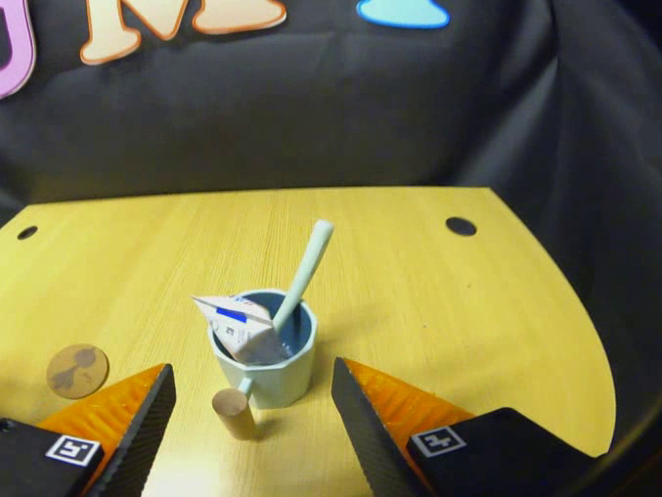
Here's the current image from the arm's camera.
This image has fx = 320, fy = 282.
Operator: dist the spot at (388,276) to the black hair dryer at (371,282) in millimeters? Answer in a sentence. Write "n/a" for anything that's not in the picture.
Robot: n/a
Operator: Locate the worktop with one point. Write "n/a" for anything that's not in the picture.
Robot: (456,315)
